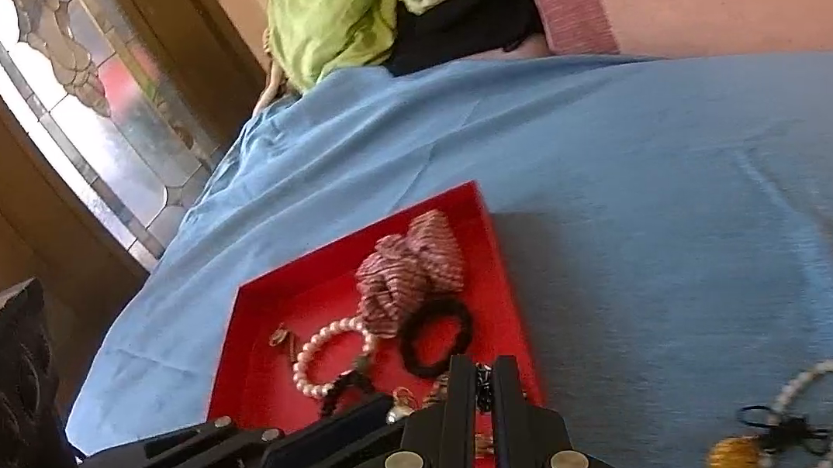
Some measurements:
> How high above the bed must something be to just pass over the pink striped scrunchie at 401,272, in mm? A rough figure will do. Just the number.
40
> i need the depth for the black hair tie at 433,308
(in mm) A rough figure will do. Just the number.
320
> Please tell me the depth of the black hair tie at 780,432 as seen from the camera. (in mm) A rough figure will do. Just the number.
174
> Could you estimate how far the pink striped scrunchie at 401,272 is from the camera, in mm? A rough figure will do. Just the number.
322
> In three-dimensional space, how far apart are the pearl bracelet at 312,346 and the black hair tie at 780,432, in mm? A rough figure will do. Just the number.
312
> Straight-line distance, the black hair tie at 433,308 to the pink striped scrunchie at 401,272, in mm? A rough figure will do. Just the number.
33
